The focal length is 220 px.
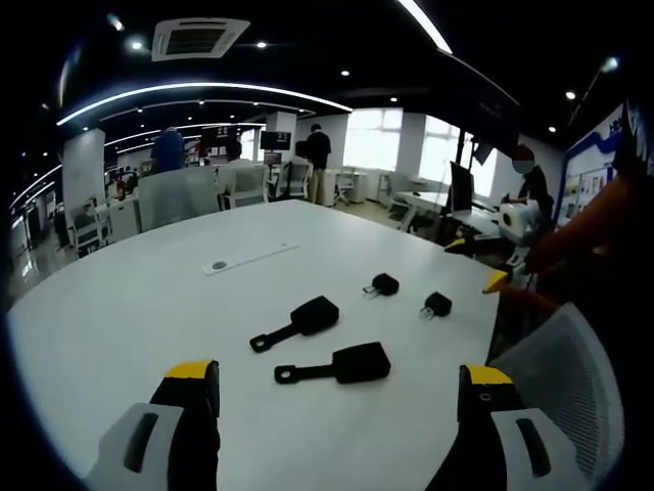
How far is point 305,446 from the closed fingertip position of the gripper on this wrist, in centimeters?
16.0

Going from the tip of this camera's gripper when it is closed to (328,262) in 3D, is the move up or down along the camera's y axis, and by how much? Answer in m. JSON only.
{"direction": "up", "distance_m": 0.058}

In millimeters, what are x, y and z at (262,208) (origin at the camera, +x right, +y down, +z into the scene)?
(-378, -272, 1023)

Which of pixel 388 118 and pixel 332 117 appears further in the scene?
pixel 332 117

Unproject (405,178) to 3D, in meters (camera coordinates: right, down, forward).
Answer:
(0.914, -1.122, 2.654)

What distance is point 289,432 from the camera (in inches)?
7.36

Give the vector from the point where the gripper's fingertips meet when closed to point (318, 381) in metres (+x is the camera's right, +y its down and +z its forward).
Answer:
(-0.029, 0.101, 0.143)

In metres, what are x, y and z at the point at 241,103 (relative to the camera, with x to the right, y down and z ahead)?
(-2.561, -4.244, 4.233)

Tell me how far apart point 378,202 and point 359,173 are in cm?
80.8

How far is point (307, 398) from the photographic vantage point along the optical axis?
0.762 feet

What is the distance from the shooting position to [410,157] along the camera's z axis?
13.773 feet

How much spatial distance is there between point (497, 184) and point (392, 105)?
3000mm

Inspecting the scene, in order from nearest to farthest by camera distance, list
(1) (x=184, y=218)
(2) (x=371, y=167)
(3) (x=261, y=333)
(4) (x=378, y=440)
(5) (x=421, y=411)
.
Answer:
1. (4) (x=378, y=440)
2. (5) (x=421, y=411)
3. (3) (x=261, y=333)
4. (1) (x=184, y=218)
5. (2) (x=371, y=167)

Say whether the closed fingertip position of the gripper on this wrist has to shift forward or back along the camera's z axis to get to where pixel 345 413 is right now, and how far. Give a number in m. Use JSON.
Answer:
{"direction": "forward", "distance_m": 0.101}

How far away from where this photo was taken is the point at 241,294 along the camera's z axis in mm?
407

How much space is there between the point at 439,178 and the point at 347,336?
4514mm

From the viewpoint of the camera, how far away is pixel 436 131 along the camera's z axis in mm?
3602

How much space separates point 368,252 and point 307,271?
216 millimetres

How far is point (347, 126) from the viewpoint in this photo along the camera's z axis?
16.455ft

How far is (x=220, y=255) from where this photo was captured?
546 millimetres

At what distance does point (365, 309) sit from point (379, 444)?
10.03 inches

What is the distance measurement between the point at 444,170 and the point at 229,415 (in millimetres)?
4437

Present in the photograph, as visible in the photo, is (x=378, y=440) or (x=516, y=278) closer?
(x=378, y=440)

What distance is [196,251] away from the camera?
557mm

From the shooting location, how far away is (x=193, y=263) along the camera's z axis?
49.2 centimetres

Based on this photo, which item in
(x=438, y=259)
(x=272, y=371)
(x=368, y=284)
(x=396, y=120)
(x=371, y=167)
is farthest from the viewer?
(x=371, y=167)

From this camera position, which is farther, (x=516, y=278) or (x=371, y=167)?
(x=371, y=167)
